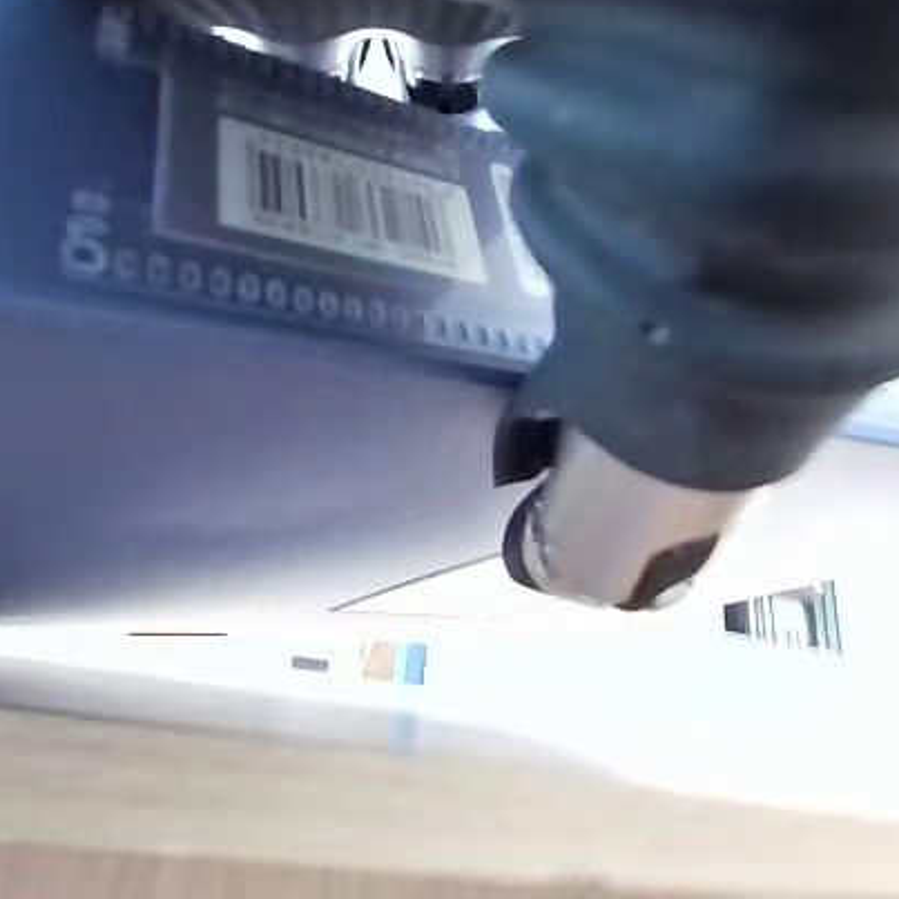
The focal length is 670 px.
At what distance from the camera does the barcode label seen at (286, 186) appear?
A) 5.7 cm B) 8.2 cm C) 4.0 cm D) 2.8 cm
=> B) 8.2 cm
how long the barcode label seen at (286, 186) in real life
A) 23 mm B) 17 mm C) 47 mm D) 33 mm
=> D) 33 mm
